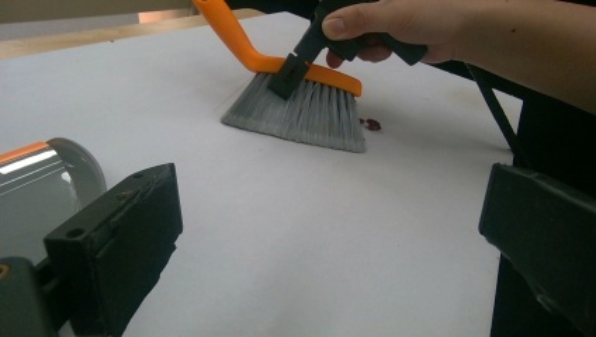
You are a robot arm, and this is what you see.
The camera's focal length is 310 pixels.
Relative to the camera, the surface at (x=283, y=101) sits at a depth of 30 centimeters.
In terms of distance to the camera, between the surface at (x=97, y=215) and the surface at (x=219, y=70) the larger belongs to the surface at (x=219, y=70).
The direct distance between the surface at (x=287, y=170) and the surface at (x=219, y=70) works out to 20 centimeters.
